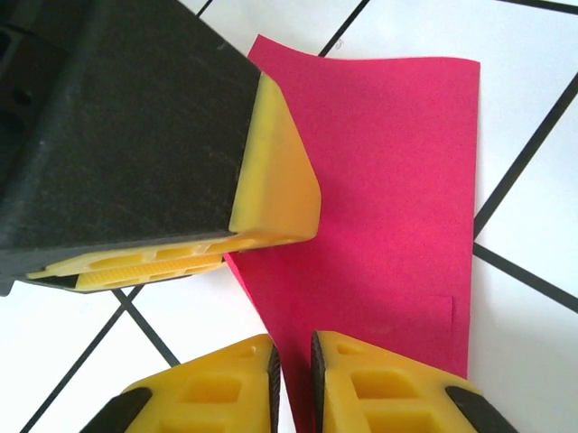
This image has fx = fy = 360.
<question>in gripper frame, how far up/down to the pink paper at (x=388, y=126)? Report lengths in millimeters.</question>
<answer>Up: 42 millimeters.</answer>
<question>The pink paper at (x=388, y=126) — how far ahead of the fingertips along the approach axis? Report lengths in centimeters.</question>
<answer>7.7 centimeters.</answer>
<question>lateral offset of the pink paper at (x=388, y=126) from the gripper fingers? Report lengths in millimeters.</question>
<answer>Right: 38 millimeters.</answer>
